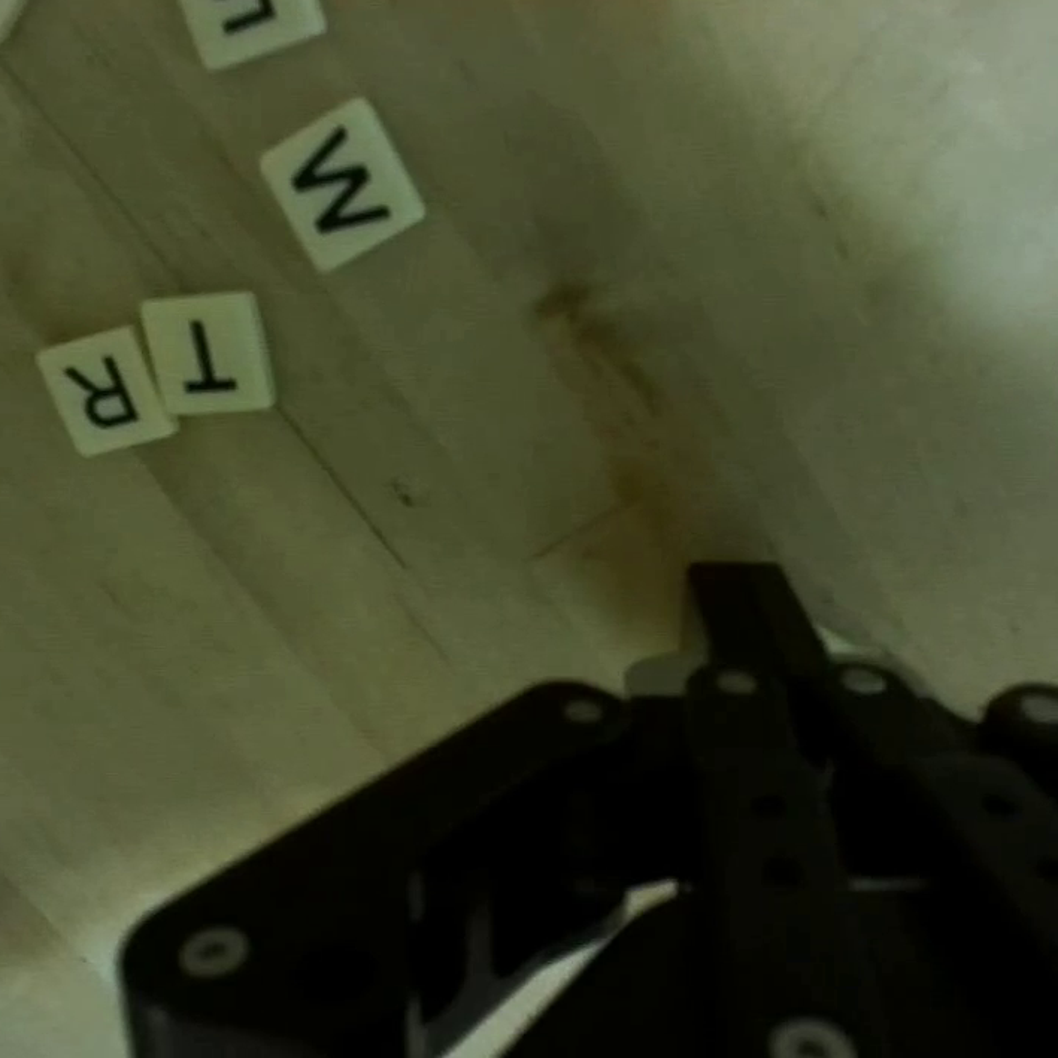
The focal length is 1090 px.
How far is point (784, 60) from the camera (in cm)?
14.5
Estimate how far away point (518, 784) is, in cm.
10.6
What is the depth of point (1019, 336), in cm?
15.2
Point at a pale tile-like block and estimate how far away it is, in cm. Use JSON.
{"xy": [202, 329], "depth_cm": 17.1}
